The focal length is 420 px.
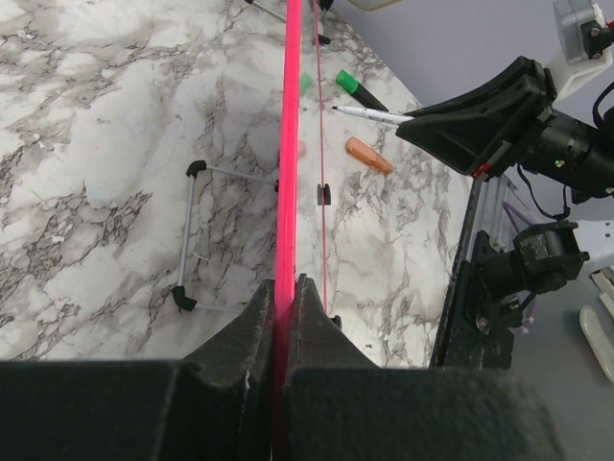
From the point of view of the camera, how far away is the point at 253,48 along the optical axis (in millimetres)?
566

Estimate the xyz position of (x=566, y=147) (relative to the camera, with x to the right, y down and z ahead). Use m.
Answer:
(0.229, -0.073, 0.365)

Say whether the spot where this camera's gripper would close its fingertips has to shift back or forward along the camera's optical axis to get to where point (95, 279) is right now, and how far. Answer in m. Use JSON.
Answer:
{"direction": "forward", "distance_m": 0.181}

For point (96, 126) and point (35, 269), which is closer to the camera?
point (35, 269)

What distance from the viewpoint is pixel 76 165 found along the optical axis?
1.175ft

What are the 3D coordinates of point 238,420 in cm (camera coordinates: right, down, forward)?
(-0.8, 2.3, 4.9)

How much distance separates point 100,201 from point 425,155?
21.20 inches

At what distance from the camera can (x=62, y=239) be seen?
32.8 cm

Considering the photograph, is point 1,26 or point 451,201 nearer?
point 1,26

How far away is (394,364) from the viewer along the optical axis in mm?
483

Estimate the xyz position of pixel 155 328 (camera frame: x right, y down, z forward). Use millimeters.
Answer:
(-125, 81, 341)

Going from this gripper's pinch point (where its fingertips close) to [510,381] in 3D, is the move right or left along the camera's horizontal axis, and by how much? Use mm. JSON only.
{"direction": "right", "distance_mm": 24}

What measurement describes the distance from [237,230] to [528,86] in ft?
0.956

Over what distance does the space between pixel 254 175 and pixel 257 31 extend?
248 millimetres

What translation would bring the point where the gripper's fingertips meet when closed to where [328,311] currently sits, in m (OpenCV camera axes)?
(0.031, 0.069, 0.307)

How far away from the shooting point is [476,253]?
2.200 ft

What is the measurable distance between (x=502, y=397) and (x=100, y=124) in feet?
1.400

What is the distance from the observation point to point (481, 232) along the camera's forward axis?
0.704m

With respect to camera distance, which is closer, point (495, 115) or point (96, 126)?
point (495, 115)

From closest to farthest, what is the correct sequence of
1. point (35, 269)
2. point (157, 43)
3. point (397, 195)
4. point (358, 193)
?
point (35, 269)
point (157, 43)
point (358, 193)
point (397, 195)

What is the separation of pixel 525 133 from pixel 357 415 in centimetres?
38.2

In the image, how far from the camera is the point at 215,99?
0.486 meters

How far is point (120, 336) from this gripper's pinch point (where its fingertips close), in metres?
0.232

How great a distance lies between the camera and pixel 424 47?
76.3 centimetres

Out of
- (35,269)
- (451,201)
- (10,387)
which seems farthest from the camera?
(451,201)

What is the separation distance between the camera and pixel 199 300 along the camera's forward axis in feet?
1.225

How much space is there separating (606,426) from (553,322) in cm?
19.2
